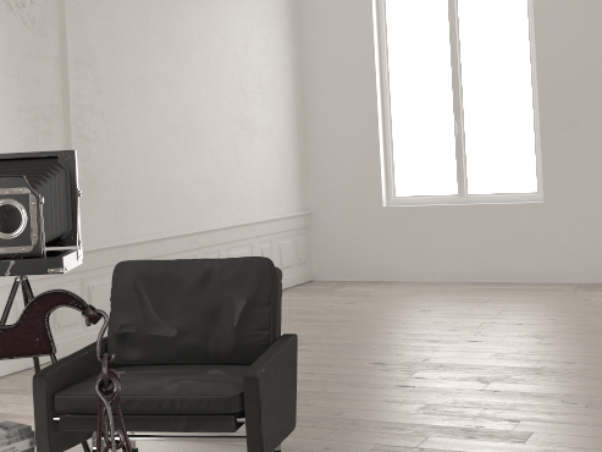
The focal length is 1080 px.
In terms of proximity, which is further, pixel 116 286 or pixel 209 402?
pixel 116 286

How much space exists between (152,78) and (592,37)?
4591 millimetres

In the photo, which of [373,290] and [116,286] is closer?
[116,286]

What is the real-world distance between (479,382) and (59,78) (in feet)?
12.6

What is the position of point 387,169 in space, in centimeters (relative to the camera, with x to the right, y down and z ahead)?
(96, -64, 1215)

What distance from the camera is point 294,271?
12.0 m

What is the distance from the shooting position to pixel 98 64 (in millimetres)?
8591

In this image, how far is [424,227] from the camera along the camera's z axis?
38.9 feet

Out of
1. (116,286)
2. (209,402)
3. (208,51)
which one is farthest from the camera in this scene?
(208,51)

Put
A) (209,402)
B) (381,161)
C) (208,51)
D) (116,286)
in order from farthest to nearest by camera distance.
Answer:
(381,161) → (208,51) → (116,286) → (209,402)

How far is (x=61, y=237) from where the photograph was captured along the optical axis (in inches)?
216

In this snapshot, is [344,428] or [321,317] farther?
[321,317]

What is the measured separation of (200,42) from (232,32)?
68 centimetres

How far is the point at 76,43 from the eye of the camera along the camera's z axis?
27.3 ft

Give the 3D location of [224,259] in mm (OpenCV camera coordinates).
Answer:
(-370, 160, 5187)

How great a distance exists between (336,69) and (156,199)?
355cm

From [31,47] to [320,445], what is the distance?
3.96 meters

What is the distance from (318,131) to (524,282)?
2.81 metres

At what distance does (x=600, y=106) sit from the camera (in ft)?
36.2

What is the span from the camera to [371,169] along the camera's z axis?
39.6 feet

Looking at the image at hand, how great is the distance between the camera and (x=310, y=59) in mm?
12251

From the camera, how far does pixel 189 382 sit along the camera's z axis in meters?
4.45

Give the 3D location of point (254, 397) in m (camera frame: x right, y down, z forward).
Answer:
(-0.19, 0.67, 4.32)
